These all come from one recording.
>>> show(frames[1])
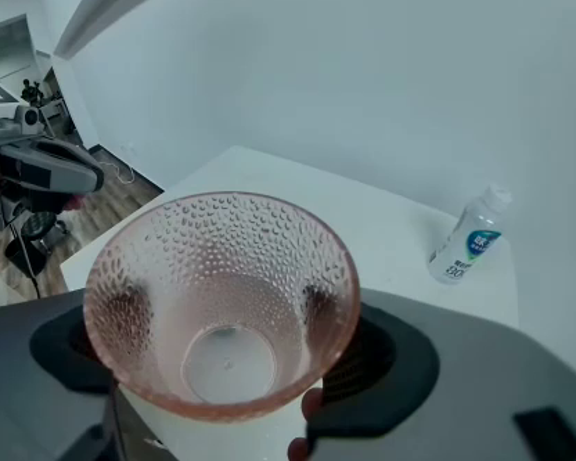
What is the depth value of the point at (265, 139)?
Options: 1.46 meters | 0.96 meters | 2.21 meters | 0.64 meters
0.64 meters
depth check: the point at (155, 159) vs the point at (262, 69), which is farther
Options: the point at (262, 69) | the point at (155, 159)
the point at (155, 159)
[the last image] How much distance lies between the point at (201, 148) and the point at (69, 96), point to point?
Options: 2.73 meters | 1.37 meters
2.73 meters
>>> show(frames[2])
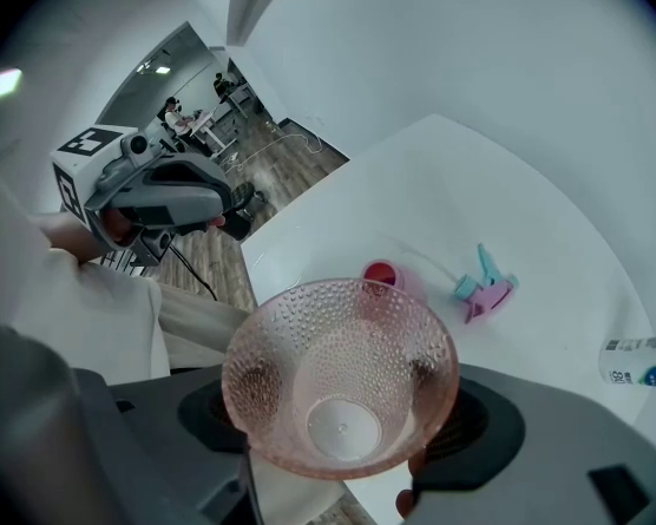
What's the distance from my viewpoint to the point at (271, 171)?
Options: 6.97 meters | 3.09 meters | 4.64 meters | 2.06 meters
2.06 meters
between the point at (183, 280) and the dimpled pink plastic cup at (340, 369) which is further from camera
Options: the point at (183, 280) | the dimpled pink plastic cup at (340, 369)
the point at (183, 280)
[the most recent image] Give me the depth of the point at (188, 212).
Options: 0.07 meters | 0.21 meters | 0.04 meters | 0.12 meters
0.12 meters
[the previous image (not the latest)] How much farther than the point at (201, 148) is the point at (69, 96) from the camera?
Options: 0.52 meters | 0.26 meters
0.52 meters
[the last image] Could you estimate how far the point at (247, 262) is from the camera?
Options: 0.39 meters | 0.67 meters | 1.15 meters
0.39 meters
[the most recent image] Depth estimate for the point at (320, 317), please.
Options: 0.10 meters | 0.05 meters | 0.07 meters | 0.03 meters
0.10 meters
